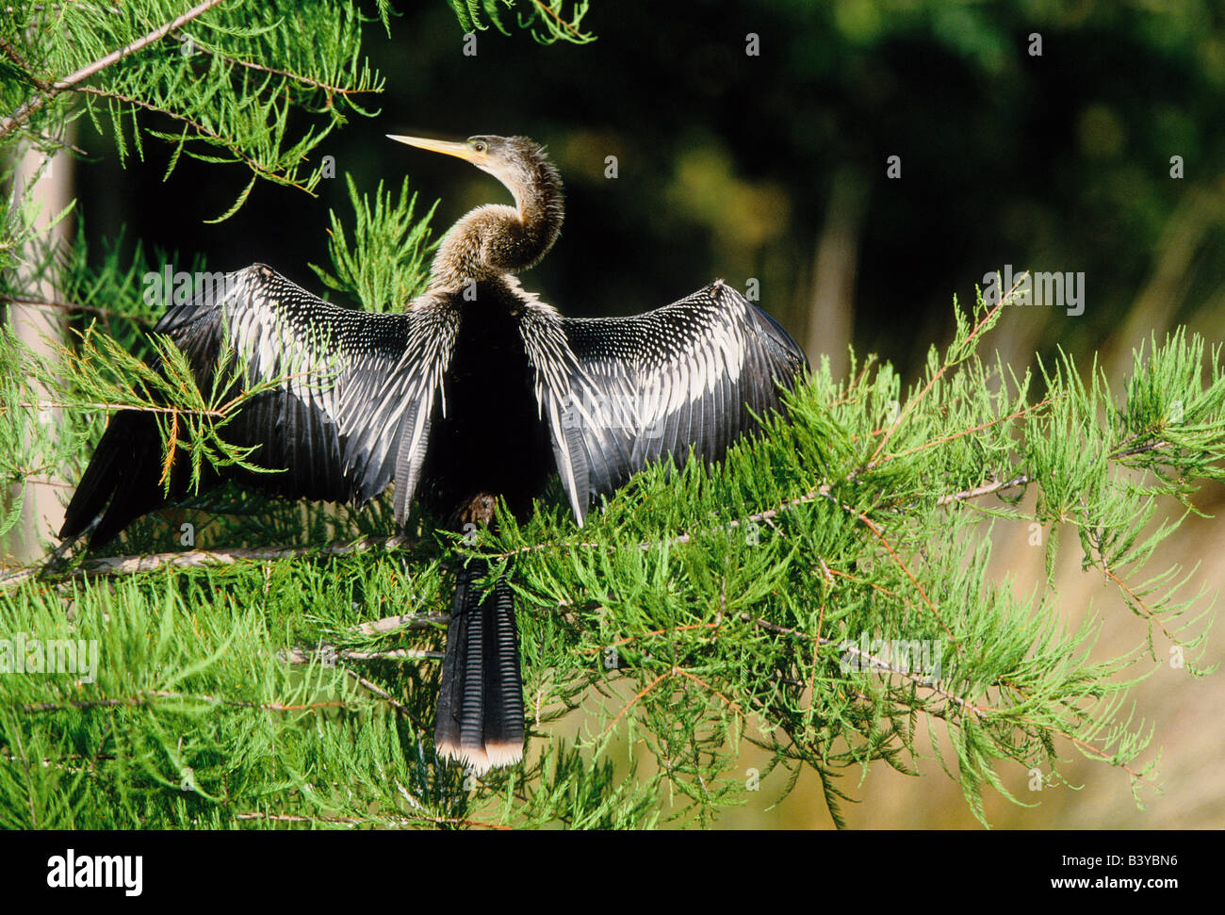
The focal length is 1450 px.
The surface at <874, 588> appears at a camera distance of 1.09 m.
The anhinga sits 1.37 m from the camera.
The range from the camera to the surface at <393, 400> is 1.35 m.
